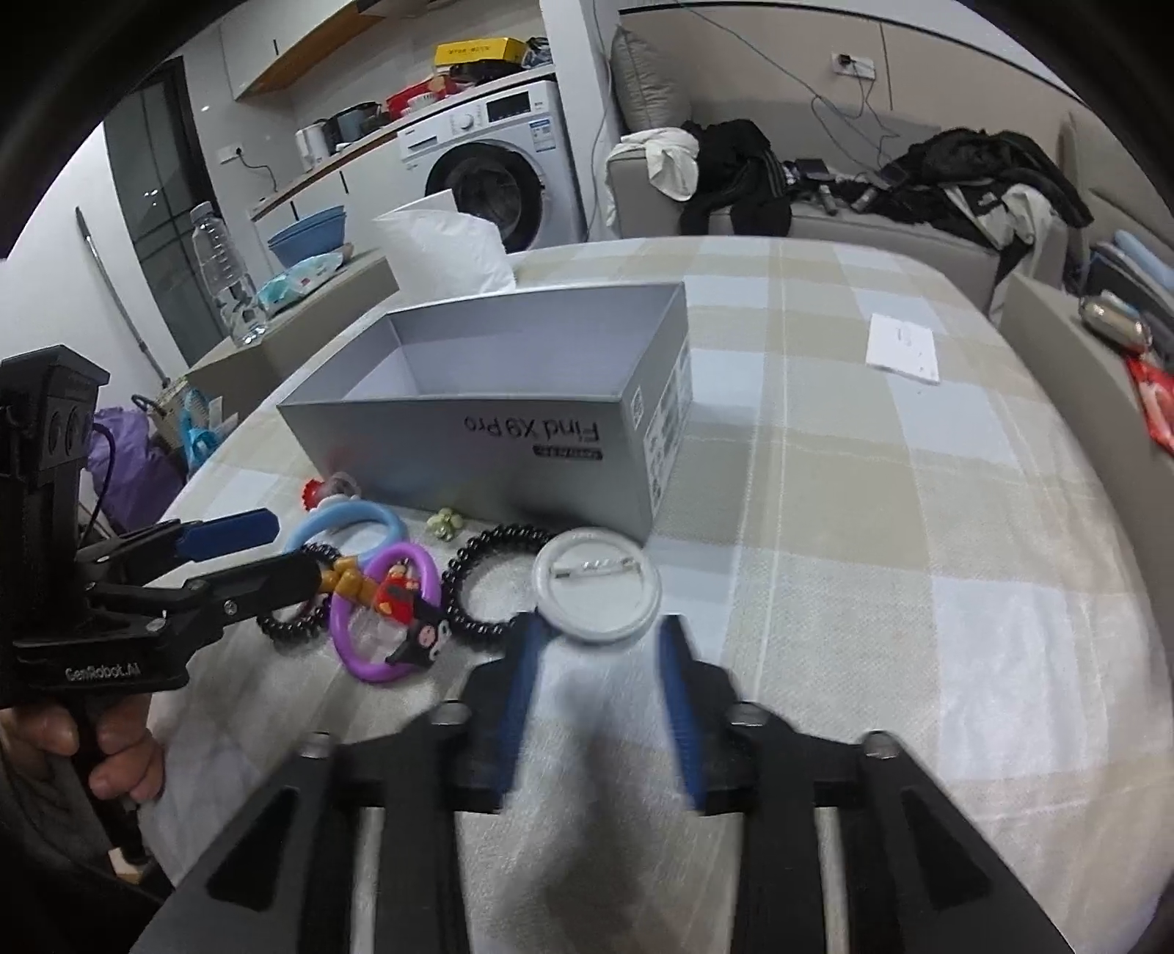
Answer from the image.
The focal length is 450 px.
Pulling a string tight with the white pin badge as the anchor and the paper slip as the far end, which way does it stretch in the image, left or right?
right

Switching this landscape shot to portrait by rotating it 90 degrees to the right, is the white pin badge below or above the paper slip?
above

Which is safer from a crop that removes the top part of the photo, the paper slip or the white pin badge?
the white pin badge

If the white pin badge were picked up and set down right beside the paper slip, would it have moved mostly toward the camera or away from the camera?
away from the camera

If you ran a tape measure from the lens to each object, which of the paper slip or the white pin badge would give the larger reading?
the paper slip

